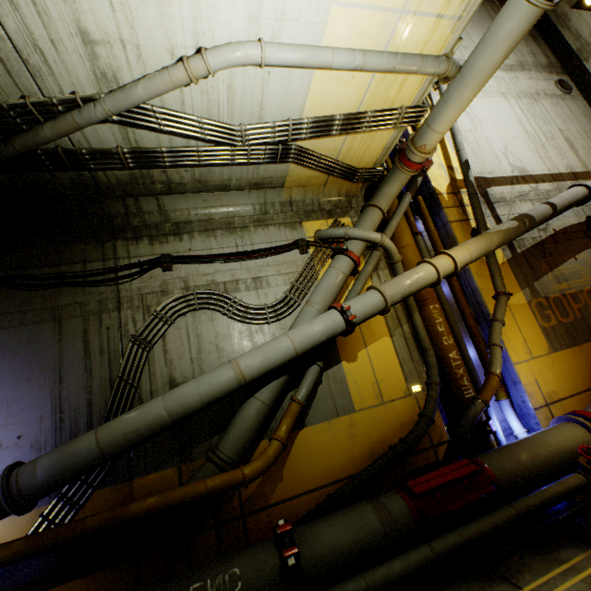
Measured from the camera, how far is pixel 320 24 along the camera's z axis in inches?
156

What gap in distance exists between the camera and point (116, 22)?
11.3 ft

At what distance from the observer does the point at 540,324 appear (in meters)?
7.78

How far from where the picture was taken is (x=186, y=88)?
431cm

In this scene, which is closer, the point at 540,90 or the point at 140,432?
the point at 140,432

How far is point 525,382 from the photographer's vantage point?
7.09 m

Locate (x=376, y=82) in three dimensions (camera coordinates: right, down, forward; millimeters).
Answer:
(1360, -3582, 4973)

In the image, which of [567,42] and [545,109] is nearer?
[545,109]

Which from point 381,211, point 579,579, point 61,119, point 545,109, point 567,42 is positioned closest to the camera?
point 579,579

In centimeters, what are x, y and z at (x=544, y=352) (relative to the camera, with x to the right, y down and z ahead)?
(632, 144, 750)

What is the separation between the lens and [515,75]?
11805 mm

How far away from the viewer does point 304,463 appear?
18.0ft

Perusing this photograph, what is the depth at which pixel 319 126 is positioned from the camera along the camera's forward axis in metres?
5.34

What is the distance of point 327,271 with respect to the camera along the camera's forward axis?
626 centimetres

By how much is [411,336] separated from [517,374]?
9.31ft

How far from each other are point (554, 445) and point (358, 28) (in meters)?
7.58

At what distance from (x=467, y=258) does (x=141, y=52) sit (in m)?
6.70

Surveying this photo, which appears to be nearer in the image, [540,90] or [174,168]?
[174,168]

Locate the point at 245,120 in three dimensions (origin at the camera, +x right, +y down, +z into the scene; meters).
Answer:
(-0.86, -2.99, 5.05)

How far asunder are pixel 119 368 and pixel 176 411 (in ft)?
6.01

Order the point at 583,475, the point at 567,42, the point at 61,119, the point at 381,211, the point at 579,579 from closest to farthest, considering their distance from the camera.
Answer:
the point at 579,579, the point at 61,119, the point at 583,475, the point at 381,211, the point at 567,42

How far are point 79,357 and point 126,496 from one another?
97.1 inches

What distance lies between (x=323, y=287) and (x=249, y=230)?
231 centimetres
